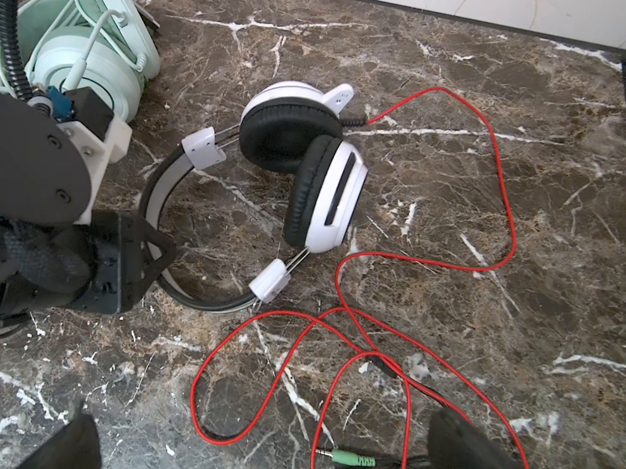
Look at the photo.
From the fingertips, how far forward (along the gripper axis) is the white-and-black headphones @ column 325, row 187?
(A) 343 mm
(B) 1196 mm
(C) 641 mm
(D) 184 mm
D
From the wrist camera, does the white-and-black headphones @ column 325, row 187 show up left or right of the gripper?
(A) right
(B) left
A
